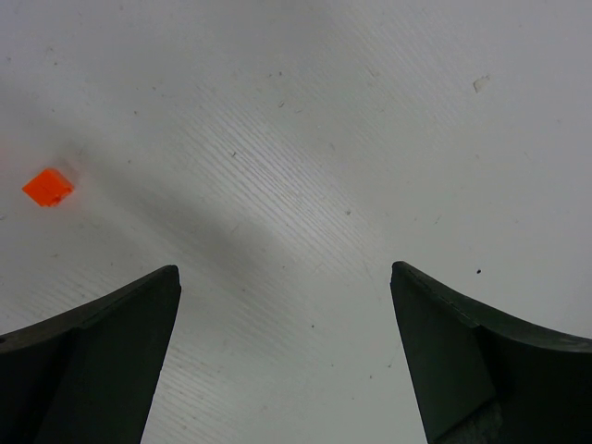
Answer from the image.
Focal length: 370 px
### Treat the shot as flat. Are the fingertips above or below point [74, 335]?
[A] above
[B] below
A

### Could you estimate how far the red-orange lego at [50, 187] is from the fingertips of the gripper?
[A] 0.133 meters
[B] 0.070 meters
A

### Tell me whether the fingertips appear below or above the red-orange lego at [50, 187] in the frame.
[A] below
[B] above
A

